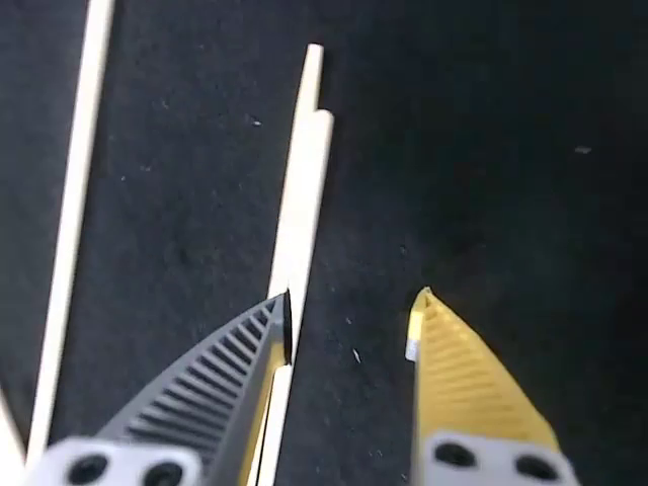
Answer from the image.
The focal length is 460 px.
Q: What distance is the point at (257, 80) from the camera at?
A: Depth: 5.6 inches.
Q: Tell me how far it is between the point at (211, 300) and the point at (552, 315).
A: Looks like 4.7 inches.
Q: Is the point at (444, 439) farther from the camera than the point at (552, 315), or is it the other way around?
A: Looks like the point at (552, 315).
